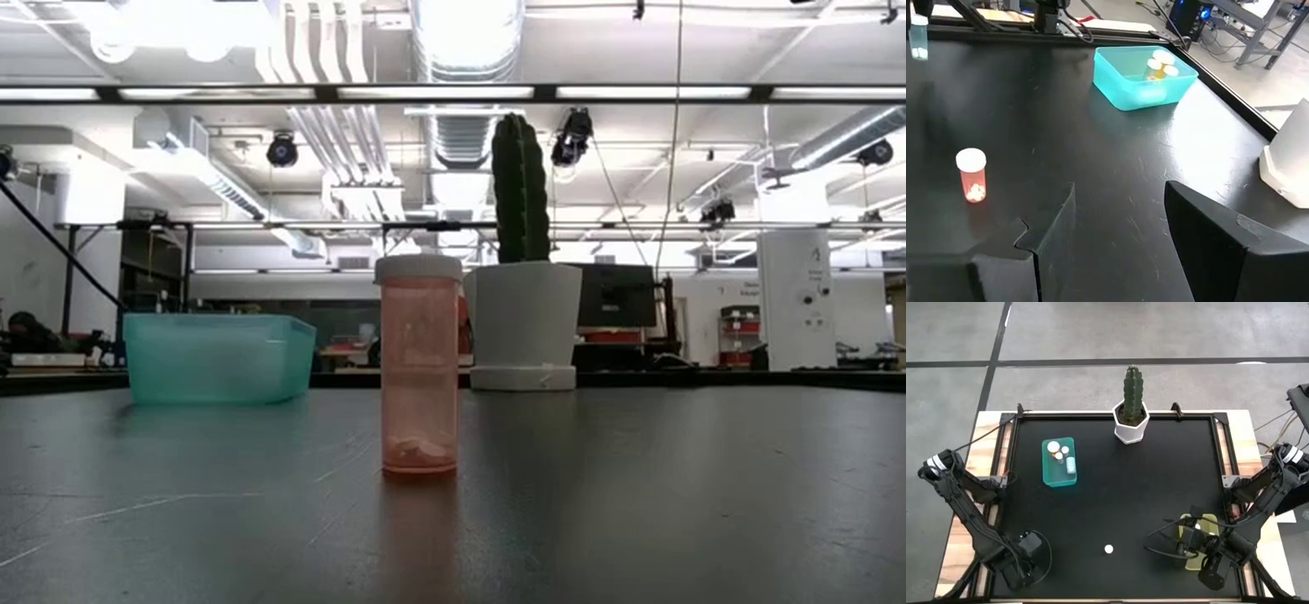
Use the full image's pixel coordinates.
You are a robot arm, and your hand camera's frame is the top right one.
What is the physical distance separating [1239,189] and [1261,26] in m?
3.160

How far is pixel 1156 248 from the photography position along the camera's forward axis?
0.317 meters

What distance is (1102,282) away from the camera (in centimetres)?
27.4

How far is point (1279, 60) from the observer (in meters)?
3.658

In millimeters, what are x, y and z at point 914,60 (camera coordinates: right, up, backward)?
(-336, 157, -463)

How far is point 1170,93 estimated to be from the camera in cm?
53.6

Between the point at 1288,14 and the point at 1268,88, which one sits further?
the point at 1288,14

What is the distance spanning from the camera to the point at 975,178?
27.6 centimetres

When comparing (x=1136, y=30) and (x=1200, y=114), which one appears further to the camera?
(x=1136, y=30)

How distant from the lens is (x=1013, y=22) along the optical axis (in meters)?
0.616

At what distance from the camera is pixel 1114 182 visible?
1.230 ft

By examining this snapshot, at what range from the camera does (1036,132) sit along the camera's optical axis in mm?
409

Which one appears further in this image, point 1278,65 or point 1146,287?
point 1278,65

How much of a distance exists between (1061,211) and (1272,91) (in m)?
3.326

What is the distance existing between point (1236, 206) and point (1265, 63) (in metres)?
3.708

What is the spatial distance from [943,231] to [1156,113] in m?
0.397

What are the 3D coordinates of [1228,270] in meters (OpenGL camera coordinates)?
(0.029, -0.029, -0.067)
